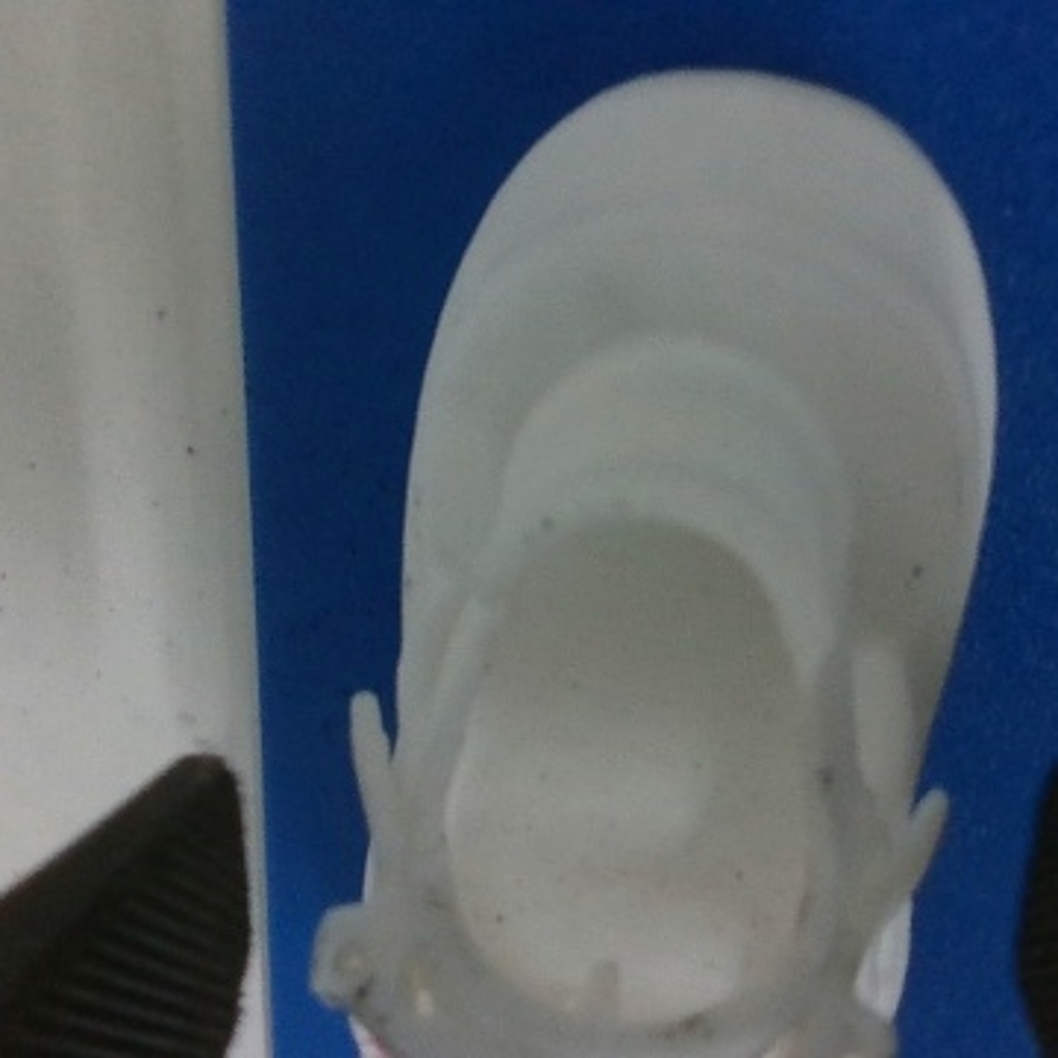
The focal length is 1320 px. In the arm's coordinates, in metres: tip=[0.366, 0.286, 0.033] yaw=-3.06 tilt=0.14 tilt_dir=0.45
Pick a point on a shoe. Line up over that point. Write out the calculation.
Shoe: pixel (680, 559)
Going straight down, the gripper lands at: (631, 796)
Gap right in the picture ≈ 0.004 m
Gap up in the picture ≈ 0.027 m
Picture right, in the arm's axes = (cos(yaw), sin(yaw)) = (cos(-3.06), sin(-3.06)) = (-0.997, -0.082)
Picture up, in the arm's axes = (-sin(yaw), cos(yaw)) = (0.082, -0.997)
Move = gap right * picture right + gap up * picture up = 0.004 * (-0.997, -0.082) + 0.027 * (0.082, -0.997) = (-0.002, -0.027) m
Goal = tip + move = (0.366, 0.286) + (-0.002, -0.027) = (0.364, 0.259) m
Length of the move = sqrt((-0.002)^2 + (-0.027)^2) = 0.027 m
Already lined up (within 0.02 m)? 0.027 >= 0.02, so no
